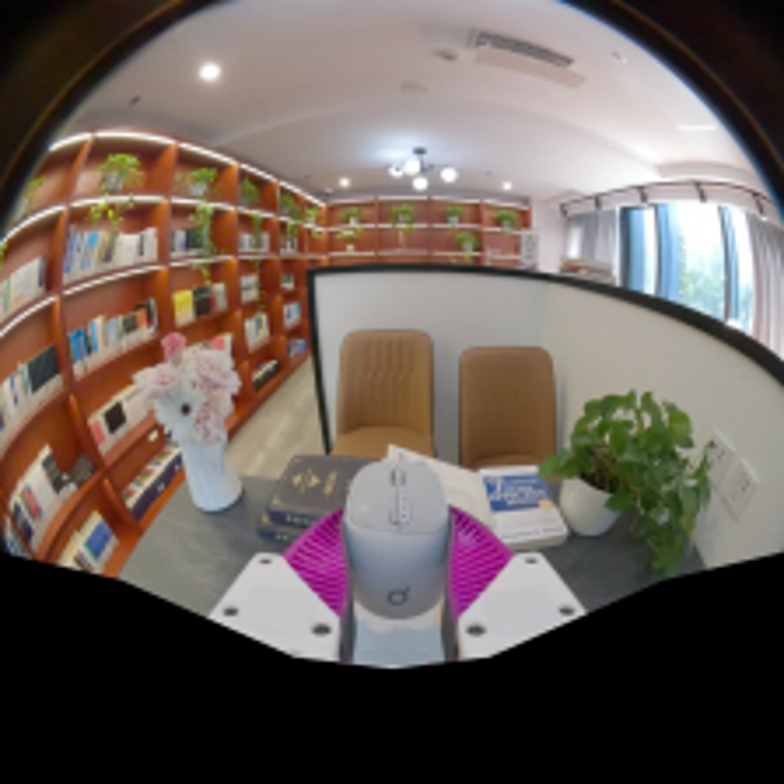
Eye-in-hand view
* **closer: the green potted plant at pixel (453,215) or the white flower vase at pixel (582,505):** The white flower vase.
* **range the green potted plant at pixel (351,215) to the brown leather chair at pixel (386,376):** 397.2 centimeters.
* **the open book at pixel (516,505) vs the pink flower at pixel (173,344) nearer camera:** The pink flower.
